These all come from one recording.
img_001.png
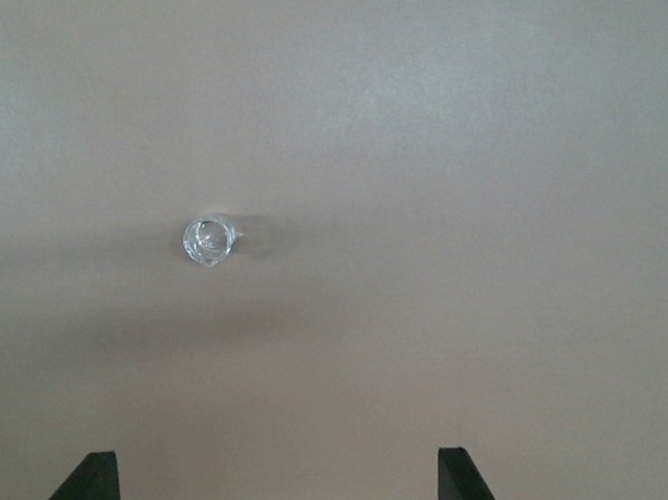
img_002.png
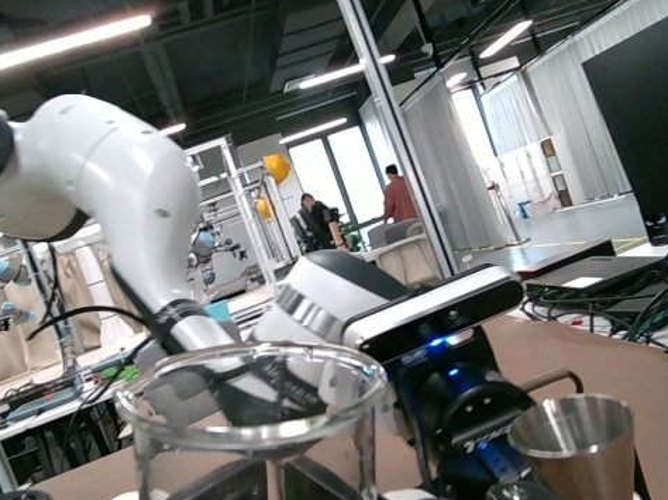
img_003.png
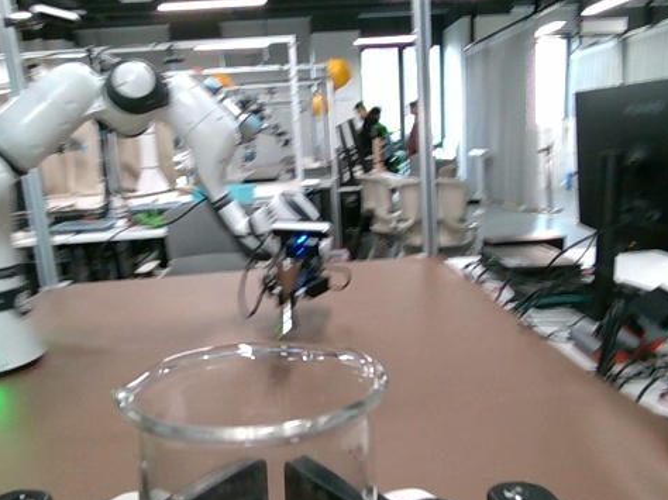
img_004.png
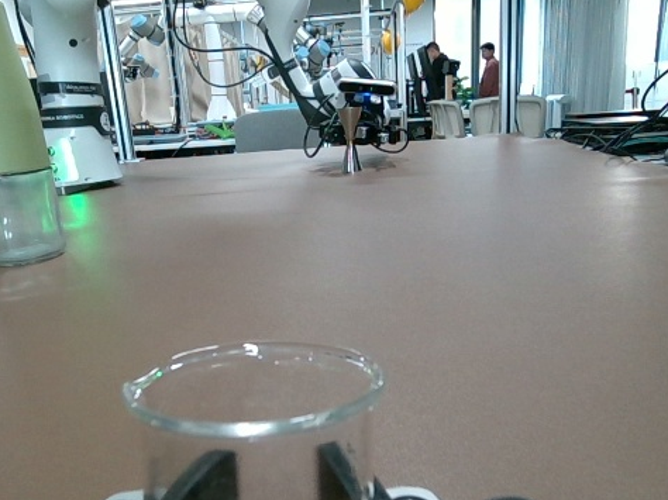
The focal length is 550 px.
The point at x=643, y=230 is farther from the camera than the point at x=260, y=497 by 39 cm.
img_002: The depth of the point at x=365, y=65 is 136 cm.
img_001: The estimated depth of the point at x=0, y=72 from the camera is 59 cm.
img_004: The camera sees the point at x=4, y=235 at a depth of 49 cm.
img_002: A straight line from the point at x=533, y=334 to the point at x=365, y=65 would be 76 cm long.
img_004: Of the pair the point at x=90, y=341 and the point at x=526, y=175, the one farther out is the point at x=526, y=175.
